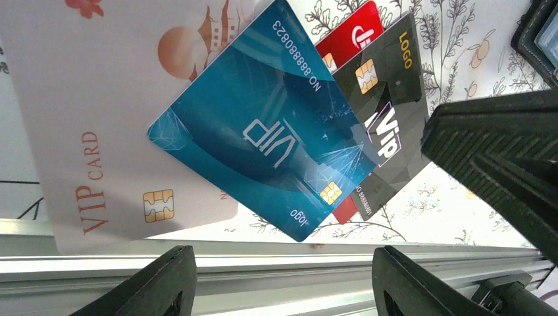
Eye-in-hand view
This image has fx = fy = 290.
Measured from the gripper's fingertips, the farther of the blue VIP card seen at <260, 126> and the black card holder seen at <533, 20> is the black card holder.
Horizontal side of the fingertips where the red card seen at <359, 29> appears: right
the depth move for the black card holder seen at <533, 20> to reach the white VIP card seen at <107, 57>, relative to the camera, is closer
